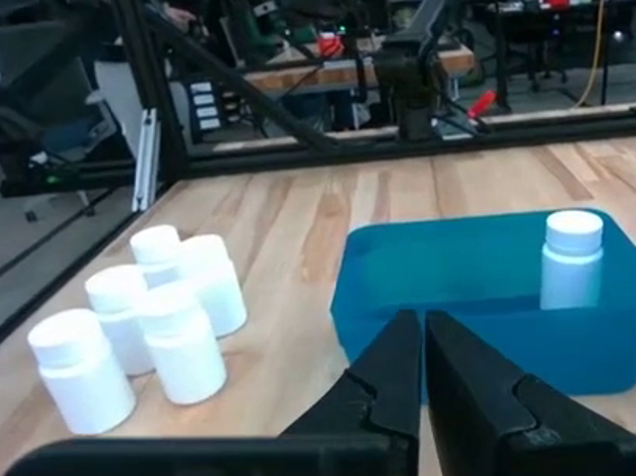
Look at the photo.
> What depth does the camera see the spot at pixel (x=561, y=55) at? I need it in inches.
~161.1 in
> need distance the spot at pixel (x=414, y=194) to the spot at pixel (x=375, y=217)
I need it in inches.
~2.8 in
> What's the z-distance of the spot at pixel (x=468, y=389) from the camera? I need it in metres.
~0.067 m
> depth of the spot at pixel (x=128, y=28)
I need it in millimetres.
~716 mm
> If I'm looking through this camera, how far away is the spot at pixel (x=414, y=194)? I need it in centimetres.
~60.7 cm
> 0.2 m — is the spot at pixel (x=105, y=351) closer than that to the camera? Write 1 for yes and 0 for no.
0
